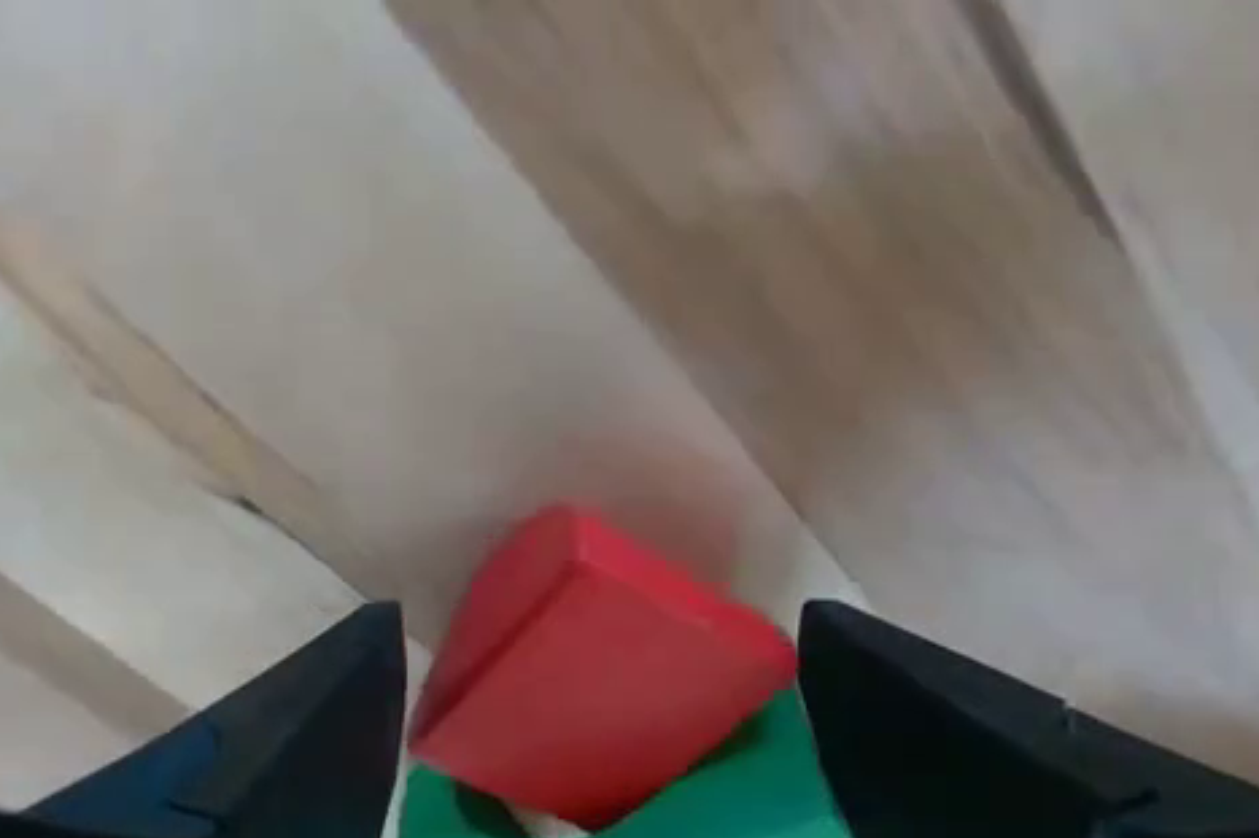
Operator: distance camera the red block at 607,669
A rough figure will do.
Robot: 0.10 meters.
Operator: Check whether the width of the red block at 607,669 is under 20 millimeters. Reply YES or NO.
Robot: NO.
